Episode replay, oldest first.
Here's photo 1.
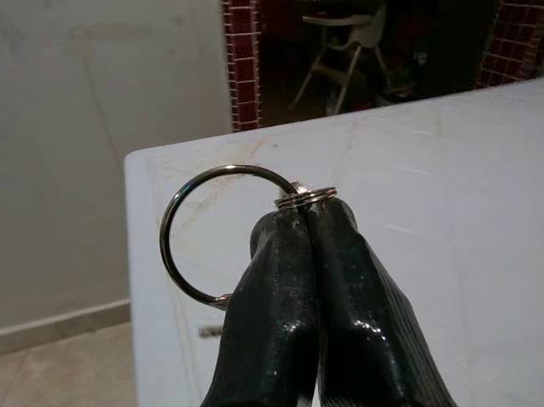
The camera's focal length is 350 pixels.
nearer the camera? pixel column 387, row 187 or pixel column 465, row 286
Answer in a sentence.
The nearer one is pixel column 465, row 286.
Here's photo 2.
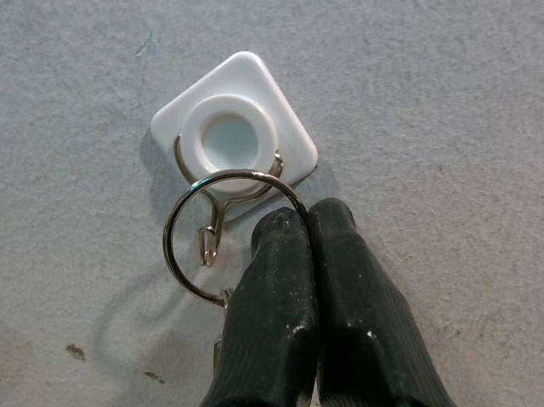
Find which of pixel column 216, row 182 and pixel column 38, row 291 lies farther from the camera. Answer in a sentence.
The more distant is pixel column 38, row 291.
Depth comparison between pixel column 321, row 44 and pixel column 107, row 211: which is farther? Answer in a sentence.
I'd go with pixel column 107, row 211.
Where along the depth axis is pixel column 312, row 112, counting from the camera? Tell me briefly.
Around 0.108 metres.
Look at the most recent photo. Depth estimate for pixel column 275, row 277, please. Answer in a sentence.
Pixel column 275, row 277 sits about 0.063 metres away.
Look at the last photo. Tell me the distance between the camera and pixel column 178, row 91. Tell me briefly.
About 0.112 metres.
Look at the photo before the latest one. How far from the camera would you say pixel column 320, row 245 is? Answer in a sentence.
It's about 0.076 metres away.
